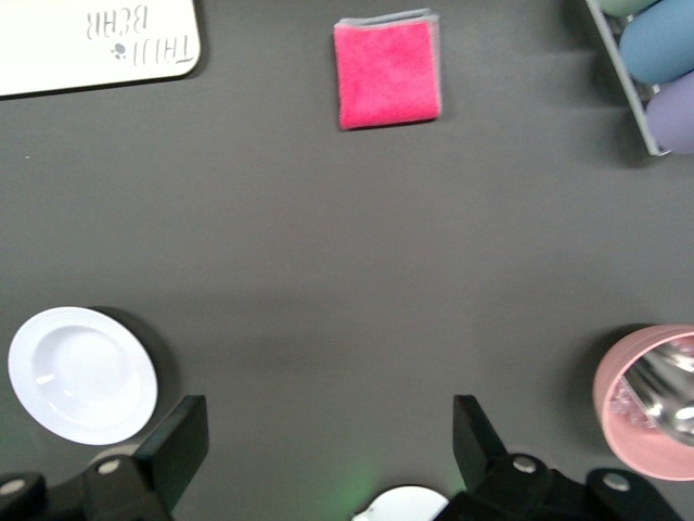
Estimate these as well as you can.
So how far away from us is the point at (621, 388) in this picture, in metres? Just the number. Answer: 0.535
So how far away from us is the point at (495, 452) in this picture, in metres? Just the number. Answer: 0.114
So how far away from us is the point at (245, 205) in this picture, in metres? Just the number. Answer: 0.554
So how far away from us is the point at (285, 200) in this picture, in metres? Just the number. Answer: 0.548
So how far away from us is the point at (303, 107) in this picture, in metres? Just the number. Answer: 0.519
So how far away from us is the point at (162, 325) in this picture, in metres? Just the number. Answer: 0.607
